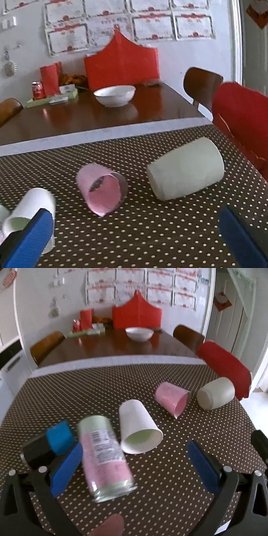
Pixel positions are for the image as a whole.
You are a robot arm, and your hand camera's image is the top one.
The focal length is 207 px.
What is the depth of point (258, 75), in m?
1.977
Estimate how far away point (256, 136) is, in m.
0.522
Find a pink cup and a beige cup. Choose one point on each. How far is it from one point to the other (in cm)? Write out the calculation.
Pink cup: pixel (103, 190), depth: about 30.5 cm
Beige cup: pixel (185, 170), depth: about 29.1 cm
Gap across the image: about 12.4 cm
Depth gap = 30.5 - 29.1 = 1.4 cm
Total distance = sqrt(gap across the image^2 + depth gap^2) = sqrt(12.4^2 + 1.4^2) = 12.5 cm
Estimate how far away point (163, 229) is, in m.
0.273
